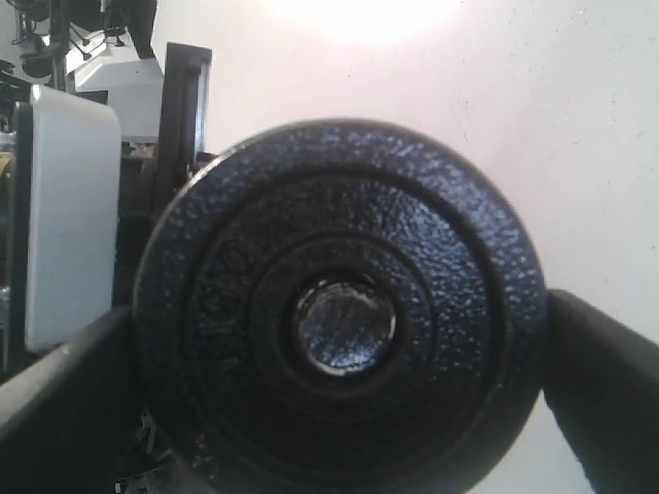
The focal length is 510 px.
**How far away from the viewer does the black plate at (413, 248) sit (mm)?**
95 mm

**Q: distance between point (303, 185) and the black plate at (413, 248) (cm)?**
2.4 cm

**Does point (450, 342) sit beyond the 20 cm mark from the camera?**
No

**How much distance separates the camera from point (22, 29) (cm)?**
103.5 cm

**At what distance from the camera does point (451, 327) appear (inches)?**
3.8 in

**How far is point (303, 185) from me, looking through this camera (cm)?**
9.4 cm

